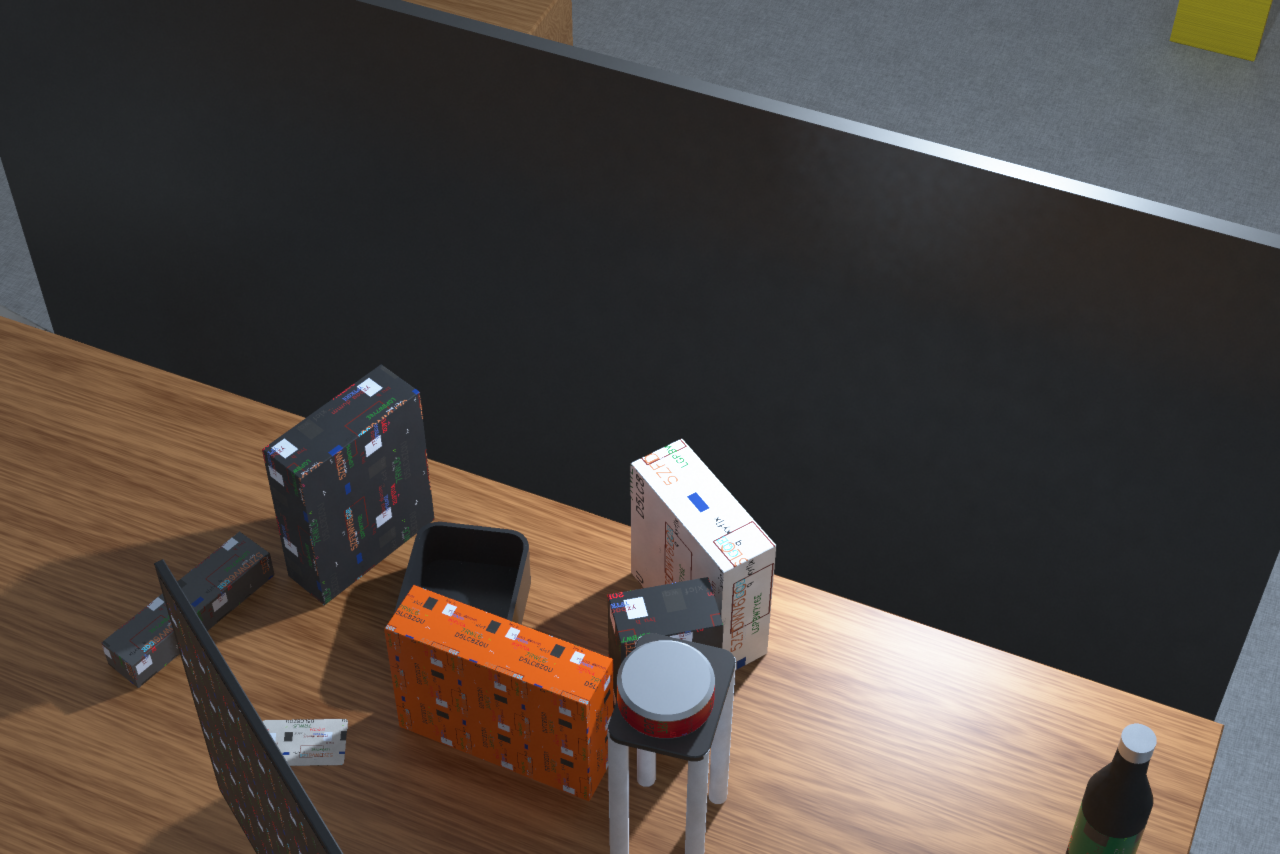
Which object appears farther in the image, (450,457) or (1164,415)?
(450,457)

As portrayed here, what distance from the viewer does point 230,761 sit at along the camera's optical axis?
1667 millimetres

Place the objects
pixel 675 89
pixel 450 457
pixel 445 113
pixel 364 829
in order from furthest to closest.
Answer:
pixel 450 457 → pixel 445 113 → pixel 675 89 → pixel 364 829

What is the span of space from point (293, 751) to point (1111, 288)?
0.955 meters

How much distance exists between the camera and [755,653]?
6.708 feet

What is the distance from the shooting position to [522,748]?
6.307 feet

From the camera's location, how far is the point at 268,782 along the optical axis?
4.988 feet

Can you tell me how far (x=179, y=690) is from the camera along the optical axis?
2027 millimetres

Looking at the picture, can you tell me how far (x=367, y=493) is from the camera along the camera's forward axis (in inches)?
80.73

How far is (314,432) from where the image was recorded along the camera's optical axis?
1989 mm

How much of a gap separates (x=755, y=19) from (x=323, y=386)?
158.6 cm

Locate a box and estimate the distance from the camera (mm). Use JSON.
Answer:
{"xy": [350, 483], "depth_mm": 2018}

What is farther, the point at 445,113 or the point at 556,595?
the point at 445,113

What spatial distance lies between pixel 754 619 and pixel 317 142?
83.4cm

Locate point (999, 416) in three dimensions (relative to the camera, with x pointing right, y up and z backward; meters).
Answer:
(0.406, 0.012, -2.248)

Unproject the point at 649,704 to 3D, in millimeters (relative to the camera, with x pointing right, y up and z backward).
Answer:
(8, -237, -1702)

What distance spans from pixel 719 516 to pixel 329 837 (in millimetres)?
650

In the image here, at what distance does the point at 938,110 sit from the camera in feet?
12.375
